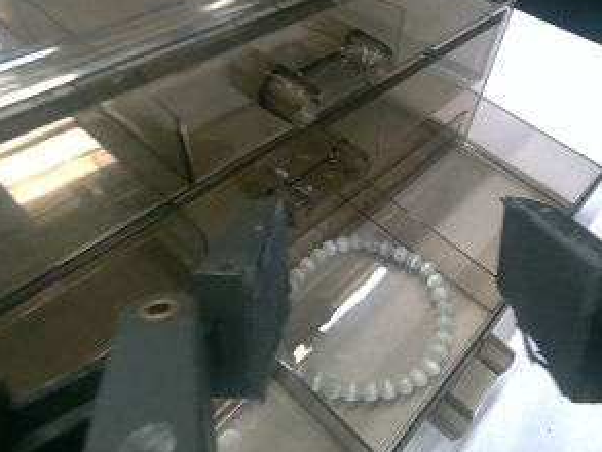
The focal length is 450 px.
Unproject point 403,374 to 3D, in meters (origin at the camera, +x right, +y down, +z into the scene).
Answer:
(0.034, 0.049, 0.142)

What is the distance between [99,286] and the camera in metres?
0.095

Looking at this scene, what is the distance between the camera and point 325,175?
5.21 inches

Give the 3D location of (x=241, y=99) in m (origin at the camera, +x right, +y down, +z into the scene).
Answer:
(-0.012, -0.026, 0.093)

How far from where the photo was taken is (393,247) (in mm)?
174

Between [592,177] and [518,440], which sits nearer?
[518,440]

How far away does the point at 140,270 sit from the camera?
10.0 cm

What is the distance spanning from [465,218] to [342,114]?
9.2 centimetres

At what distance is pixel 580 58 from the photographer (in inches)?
11.26

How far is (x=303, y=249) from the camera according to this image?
6.70 inches

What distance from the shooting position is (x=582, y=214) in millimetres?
193

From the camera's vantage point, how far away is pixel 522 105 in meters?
0.249

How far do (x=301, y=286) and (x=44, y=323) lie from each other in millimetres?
90

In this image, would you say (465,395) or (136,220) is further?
(465,395)

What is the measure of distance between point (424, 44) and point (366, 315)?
92 millimetres

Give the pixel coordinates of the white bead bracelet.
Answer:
(372, 321)

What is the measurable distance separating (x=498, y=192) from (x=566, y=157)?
0.032 m
